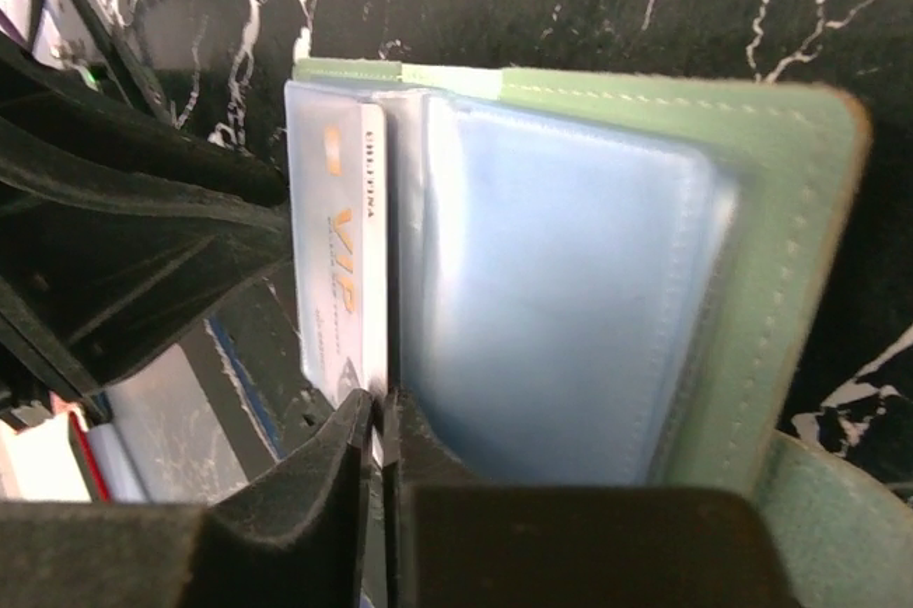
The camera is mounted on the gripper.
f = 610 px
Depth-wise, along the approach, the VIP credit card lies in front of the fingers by 4.6 centimeters.
